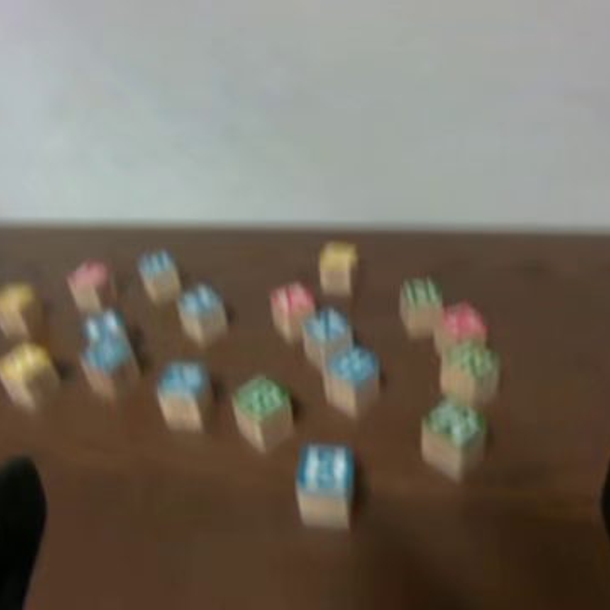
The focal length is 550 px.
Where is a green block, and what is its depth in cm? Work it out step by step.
Position in the image: (453, 421)
Edges: (434, 409), (478, 435)
Size in the image = sqrt((478 - 434)^2 + (435 - 409)^2) = 51 px
Actual size ≈ 3.2 cm
Distance from the camera = focal length * actual size / size in the image = 550 * 3.2 / 51 = 34.5 cm
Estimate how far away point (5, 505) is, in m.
0.080
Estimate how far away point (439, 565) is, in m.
0.305
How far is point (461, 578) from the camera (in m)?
0.298
